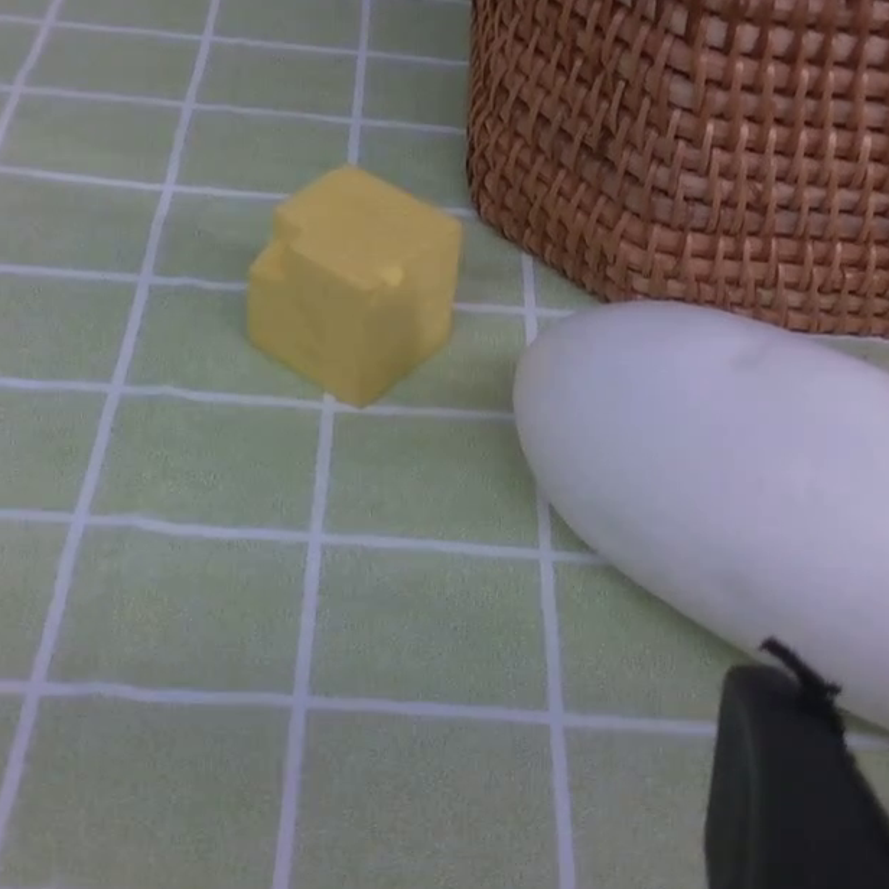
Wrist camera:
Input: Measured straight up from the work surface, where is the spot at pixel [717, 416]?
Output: Approx. 2.0 inches.
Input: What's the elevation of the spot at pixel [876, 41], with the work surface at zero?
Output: Approx. 3.1 inches.
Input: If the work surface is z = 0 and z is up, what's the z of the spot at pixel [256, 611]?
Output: Approx. 0.0 inches.
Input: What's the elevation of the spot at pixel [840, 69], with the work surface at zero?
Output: Approx. 2.8 inches.
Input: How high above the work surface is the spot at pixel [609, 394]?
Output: Approx. 1.7 inches.
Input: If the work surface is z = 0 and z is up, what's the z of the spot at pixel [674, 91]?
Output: Approx. 2.5 inches.
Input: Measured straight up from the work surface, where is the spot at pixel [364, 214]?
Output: Approx. 1.4 inches.
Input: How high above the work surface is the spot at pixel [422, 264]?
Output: Approx. 1.3 inches.
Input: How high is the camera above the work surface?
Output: Approx. 8.0 inches.
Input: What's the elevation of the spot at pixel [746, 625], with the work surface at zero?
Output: Approx. 1.0 inches.
